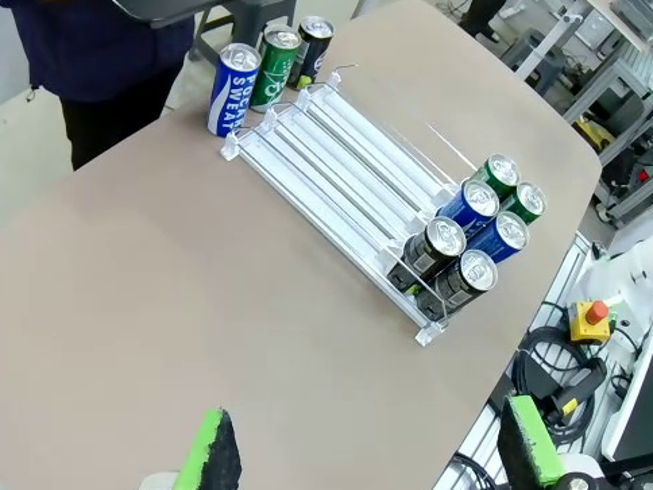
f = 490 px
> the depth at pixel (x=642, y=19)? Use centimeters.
175.1cm
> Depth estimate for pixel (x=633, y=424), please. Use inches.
31.1in
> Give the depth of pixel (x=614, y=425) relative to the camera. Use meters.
0.799m
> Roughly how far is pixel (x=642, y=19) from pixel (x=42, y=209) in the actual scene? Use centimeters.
239.3cm
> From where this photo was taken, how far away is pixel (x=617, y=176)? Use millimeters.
2315mm
